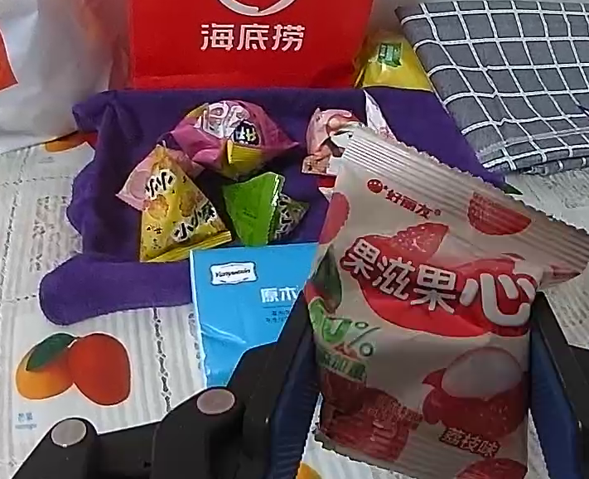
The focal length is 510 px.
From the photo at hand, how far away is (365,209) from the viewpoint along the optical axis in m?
0.117

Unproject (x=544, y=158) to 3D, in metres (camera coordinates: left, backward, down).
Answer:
(-0.248, -0.461, -0.079)

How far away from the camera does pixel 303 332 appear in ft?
0.332

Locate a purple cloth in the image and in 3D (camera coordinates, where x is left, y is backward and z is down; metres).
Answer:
(114,220), at (0.139, -0.374, -0.011)

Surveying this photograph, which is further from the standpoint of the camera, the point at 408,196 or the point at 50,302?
the point at 50,302

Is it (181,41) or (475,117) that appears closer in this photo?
(181,41)

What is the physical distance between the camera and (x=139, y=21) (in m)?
0.403

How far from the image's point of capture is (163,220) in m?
0.348

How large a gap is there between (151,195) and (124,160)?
0.315 ft

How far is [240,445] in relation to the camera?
0.257ft

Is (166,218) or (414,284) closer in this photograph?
(414,284)

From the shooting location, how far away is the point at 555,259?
108mm

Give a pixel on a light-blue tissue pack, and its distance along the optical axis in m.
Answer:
(243, 302), 0.288 m

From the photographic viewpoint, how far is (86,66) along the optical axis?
419 mm

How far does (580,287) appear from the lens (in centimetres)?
38.7

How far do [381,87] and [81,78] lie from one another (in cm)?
29.9

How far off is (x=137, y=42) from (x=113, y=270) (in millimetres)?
216

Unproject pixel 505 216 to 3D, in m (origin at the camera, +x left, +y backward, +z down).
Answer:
(-0.049, -0.111, -0.005)

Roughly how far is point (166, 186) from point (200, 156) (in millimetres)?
63

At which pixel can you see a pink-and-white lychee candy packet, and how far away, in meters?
[430,328], 0.097 meters
